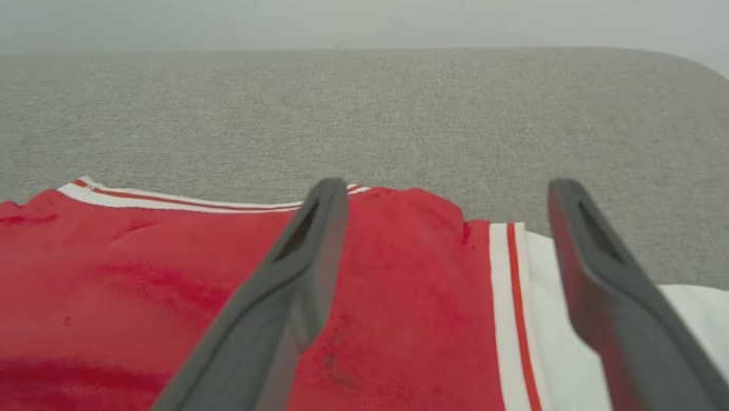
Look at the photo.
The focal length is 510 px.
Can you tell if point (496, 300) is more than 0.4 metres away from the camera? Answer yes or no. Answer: No.
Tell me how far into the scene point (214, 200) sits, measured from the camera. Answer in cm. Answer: ~28 centimetres.
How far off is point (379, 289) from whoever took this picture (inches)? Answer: ~8 inches.
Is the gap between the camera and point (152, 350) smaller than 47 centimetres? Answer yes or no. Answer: Yes.
